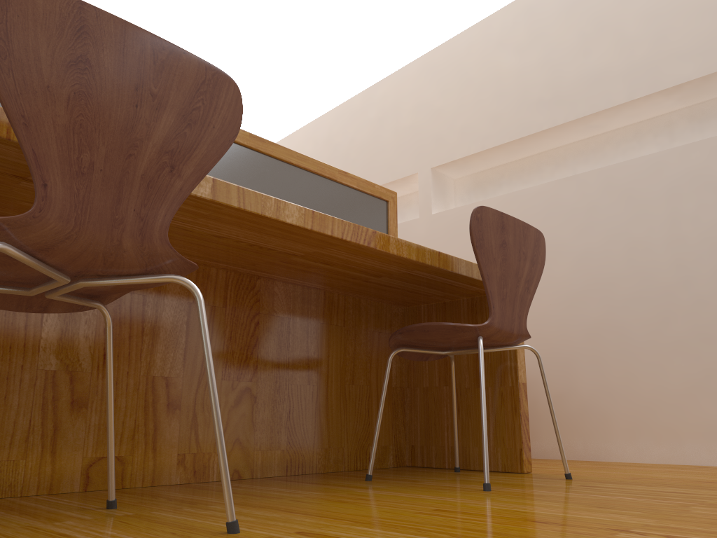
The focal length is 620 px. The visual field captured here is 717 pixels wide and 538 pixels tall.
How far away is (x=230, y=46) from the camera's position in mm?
4963

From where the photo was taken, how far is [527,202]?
2876mm

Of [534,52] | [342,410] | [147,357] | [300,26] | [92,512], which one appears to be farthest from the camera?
[300,26]

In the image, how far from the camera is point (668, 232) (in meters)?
2.42

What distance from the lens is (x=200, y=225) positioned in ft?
4.38

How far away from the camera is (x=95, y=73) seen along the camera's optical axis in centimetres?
82

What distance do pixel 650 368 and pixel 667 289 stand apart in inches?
12.1

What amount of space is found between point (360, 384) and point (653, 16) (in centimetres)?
198

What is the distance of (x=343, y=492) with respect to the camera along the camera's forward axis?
135cm

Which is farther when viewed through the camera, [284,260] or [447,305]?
[447,305]

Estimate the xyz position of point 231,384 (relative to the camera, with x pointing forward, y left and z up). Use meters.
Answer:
(1.68, 0.34, -0.31)

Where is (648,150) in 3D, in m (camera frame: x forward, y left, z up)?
(2.75, -1.28, 0.52)

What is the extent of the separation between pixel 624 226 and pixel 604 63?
29.7 inches

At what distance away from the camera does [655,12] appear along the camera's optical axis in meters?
2.61

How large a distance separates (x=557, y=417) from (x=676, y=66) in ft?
4.96

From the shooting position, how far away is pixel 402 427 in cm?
217

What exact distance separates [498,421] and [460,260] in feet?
1.77

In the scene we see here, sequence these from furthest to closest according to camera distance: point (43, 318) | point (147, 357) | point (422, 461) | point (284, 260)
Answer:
1. point (422, 461)
2. point (284, 260)
3. point (147, 357)
4. point (43, 318)

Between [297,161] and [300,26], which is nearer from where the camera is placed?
[297,161]

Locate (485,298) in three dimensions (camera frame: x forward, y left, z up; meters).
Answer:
(2.05, -0.42, -0.10)

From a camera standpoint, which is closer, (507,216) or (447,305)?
(507,216)

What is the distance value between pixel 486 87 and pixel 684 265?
1346 mm

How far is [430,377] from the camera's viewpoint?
7.03 ft
